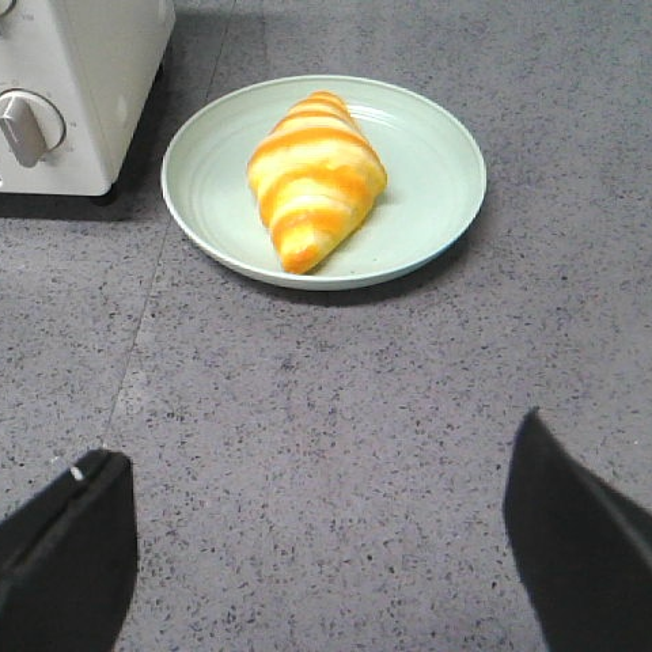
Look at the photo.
Input: if the fingers only open to 4.7cm, is the bread too wide for them? Yes or no?
Output: Yes
Input: Identify the direction, left or right, in which the pale green plate seen at (429, 204) must move to be horizontally centred in the picture.
Output: left
Input: The pale green plate seen at (429, 204) stays where it is. Does the bread need to be moved left or right to reach it?
Output: right
